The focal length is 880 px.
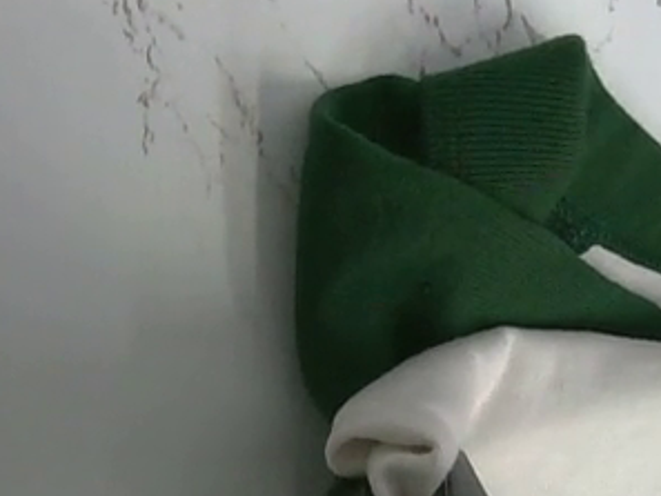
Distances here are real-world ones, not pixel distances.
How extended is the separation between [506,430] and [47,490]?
0.076 meters

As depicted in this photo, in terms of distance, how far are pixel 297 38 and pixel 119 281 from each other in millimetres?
44

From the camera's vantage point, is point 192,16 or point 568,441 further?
point 568,441

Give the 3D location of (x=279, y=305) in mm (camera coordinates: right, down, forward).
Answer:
(-8, 9, 138)

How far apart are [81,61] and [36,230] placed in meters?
0.022

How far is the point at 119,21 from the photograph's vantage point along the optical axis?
0.120 metres

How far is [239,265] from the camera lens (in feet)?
0.438

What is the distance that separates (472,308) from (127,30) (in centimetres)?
6.8

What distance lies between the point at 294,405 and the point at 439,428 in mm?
27

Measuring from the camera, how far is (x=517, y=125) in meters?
0.143

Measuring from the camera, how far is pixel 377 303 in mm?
138

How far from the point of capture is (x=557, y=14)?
16.1 centimetres

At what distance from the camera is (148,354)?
12.8 centimetres

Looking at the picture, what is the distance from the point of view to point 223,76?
129 millimetres

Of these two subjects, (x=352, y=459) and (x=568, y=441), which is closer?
(x=352, y=459)

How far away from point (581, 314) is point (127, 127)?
0.296 feet

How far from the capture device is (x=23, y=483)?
0.120 metres

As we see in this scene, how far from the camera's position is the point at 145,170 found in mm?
124

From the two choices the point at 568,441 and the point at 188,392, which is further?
the point at 568,441

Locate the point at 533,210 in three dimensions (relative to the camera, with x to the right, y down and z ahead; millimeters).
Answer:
(35, -6, 150)

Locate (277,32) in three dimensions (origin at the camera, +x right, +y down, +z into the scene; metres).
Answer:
(-0.007, -0.031, 0.132)
